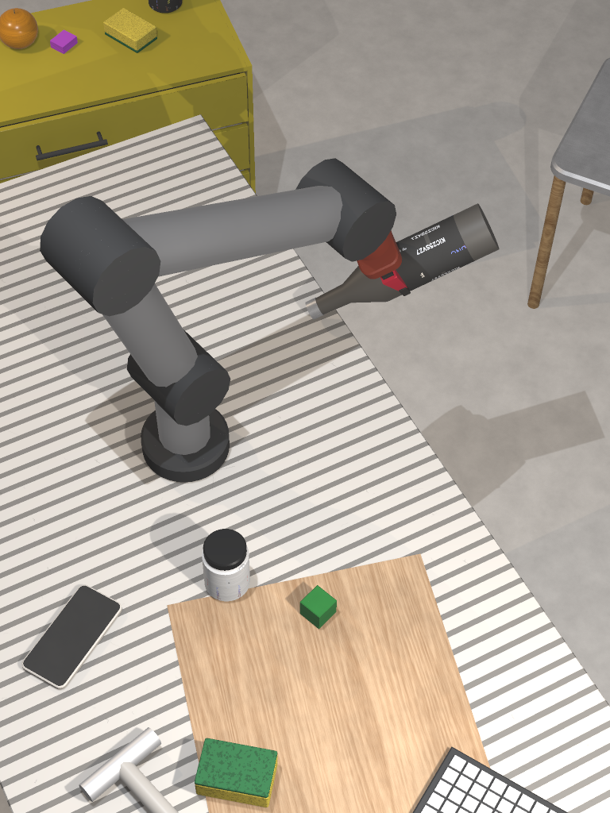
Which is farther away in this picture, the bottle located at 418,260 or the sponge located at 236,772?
bottle
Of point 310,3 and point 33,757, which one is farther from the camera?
point 310,3
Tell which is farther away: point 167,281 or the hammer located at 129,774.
point 167,281
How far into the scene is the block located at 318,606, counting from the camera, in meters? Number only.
1.90
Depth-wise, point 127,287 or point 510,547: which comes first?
point 127,287
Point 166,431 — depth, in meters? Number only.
2.00
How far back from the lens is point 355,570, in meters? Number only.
1.97
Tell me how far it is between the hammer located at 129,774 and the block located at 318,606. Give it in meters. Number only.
0.33
